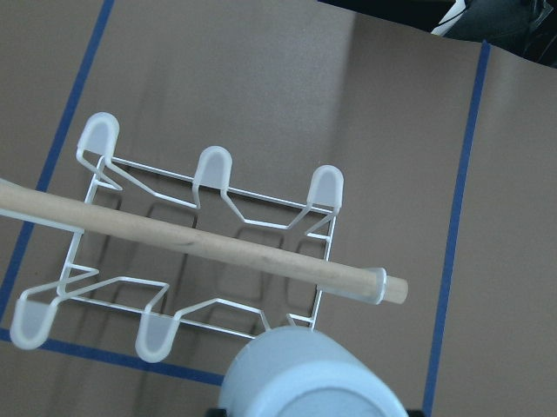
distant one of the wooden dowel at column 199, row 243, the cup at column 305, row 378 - The wooden dowel
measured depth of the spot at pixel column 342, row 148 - 412 mm
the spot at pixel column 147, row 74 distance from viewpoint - 403 mm
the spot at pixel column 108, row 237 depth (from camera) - 370 mm
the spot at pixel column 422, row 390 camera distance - 379 mm
